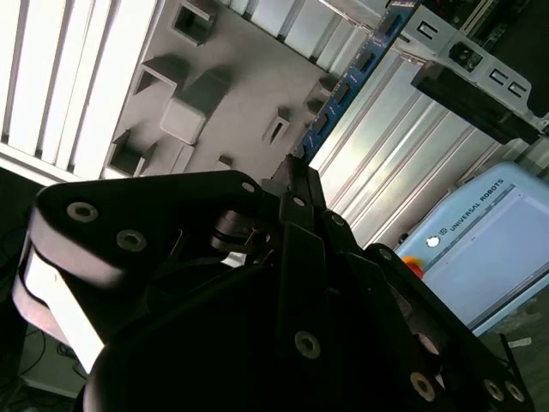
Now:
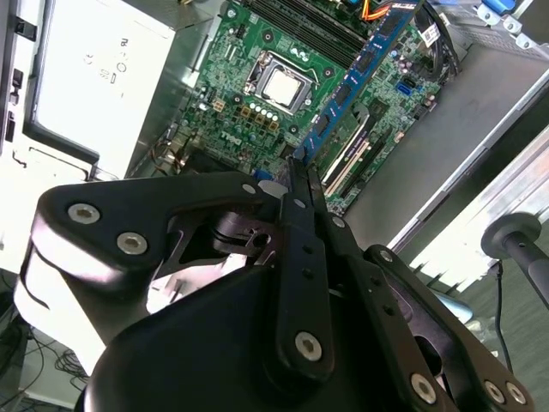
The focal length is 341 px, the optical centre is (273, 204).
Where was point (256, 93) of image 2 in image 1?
out of view
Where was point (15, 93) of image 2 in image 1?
out of view
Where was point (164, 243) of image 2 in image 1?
on the gripper
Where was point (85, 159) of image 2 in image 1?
out of view
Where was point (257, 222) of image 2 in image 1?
moved
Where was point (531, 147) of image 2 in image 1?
out of view
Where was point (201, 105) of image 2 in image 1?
out of view
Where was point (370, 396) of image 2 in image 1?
on the gripper
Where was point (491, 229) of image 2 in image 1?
out of view
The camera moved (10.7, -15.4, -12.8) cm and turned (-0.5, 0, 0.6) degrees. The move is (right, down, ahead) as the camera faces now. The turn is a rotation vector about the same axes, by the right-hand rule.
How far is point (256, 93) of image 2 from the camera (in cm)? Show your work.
Match in image 1: out of view, so can't triangulate
Depth: about 38.5 cm
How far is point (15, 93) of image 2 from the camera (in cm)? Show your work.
Match in image 1: out of view, so can't triangulate
Depth: about 24.2 cm
